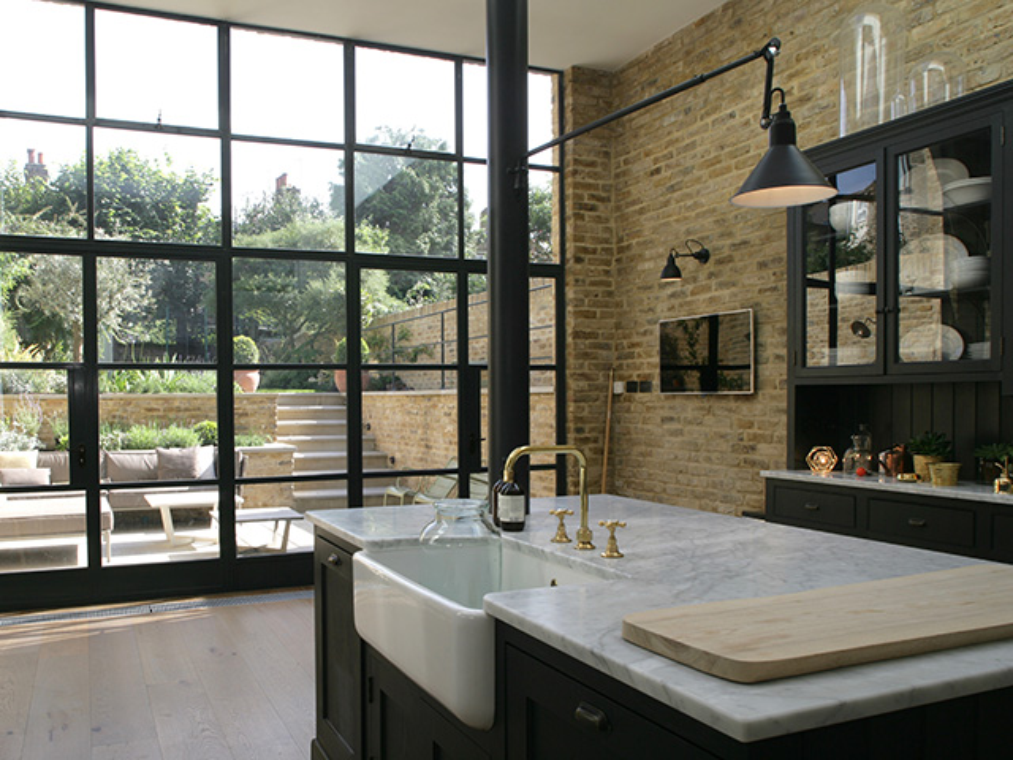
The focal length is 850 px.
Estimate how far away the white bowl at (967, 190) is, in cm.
352.9
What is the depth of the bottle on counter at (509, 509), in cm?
247.1
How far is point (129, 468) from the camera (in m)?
5.422
